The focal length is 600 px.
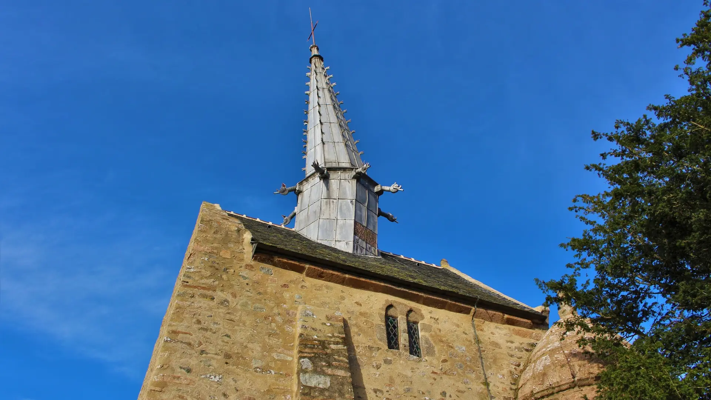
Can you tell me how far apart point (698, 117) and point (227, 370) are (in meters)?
8.92

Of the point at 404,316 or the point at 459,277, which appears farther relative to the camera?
the point at 459,277

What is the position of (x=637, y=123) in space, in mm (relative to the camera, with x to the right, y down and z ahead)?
(5131, -1383, 10820)

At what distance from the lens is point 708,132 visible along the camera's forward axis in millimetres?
9336

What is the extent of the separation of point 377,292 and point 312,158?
24.7 feet

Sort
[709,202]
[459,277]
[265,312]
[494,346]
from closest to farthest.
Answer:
[709,202] < [265,312] < [494,346] < [459,277]

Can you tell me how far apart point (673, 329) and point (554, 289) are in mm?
1969

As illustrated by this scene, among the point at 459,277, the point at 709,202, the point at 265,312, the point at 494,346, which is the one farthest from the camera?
the point at 459,277

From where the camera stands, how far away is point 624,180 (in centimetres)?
1045

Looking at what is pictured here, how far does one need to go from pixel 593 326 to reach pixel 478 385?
106 inches

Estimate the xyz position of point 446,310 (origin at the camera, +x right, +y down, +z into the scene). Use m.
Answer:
(2.13, 2.59, 13.98)

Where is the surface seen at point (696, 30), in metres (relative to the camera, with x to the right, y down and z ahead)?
(5.81, -2.88, 10.16)

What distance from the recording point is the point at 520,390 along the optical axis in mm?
12734

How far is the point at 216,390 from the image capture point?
1002 centimetres

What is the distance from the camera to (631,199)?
10.1m

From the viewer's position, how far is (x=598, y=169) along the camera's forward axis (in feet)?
35.7

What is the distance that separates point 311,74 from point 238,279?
492 inches

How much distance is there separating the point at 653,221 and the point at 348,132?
12476 millimetres

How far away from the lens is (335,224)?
56.8 ft

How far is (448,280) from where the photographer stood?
53.7ft

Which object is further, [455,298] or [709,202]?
[455,298]

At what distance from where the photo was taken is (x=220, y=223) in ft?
43.4

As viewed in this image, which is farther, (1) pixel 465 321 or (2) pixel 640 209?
(1) pixel 465 321
